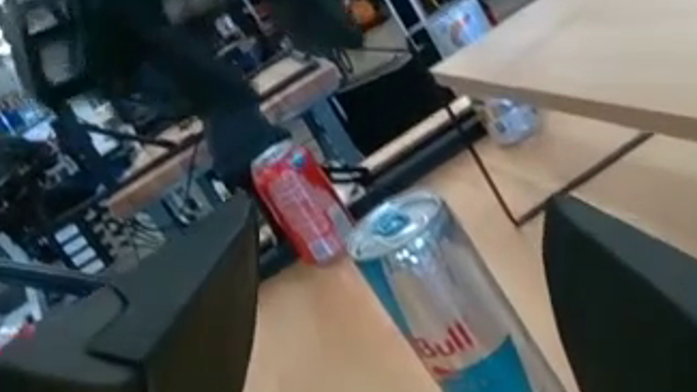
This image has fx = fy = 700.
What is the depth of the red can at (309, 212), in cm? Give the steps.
True size ≈ 13.0 cm
Opposite edges: (270, 147), (336, 258)
Apparent size = √((336 - 270)² + (258 - 147)²) = 129 px
Distance = focal length × true size / apparent size = 700 × 13.0 / 129 = 70.5 cm
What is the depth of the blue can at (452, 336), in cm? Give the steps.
True size ≈ 5.1 cm
Opposite edges: (419, 358), (509, 300)
Apparent size = √((509 - 419)² + (358 - 300)²) = 107 px
Distance = focal length × true size / apparent size = 700 × 5.1 / 107 = 33.4 cm
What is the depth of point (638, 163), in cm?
54.7
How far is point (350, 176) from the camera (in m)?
0.840
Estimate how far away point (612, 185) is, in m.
0.539
